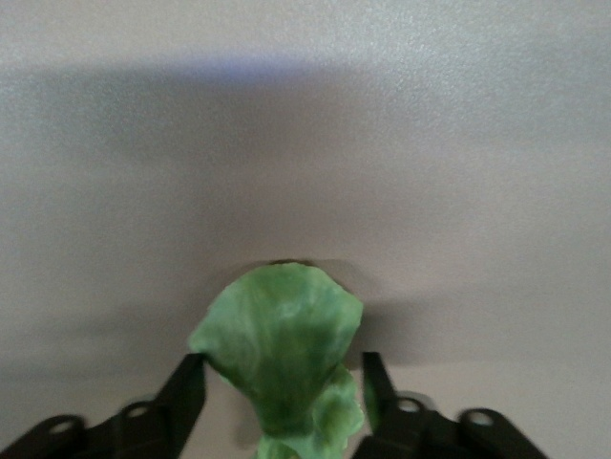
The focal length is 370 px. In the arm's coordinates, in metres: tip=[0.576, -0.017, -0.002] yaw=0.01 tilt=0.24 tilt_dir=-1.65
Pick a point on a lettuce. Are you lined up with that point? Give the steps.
Lettuce: at (282, 349)
Going straight down, the gripper lands at: (283, 365)
Error right in the picture ≈ 0.002 m
Error up in the picture ≈ 0.029 m
Picture right, in the arm's axes = (cos(yaw), sin(yaw)) = (cos(0.01), sin(0.01)) = (1.000, 0.010)
Picture up, in the arm's axes = (-sin(yaw), cos(yaw)) = (-0.010, 1.000)
Move = error right × picture right + error up × picture up = 0.002 × (1.000, 0.010) + 0.029 × (-0.010, 1.000) = (0.002, 0.029) m
Target = tip + move = (0.576, -0.017) + (0.002, 0.029) = (0.578, 0.012) m
Distance to move = √(0.002² + 0.029²) = 0.029 m
Lined up (within 0.02 m)? 0.029 ≥ 0.02, so no
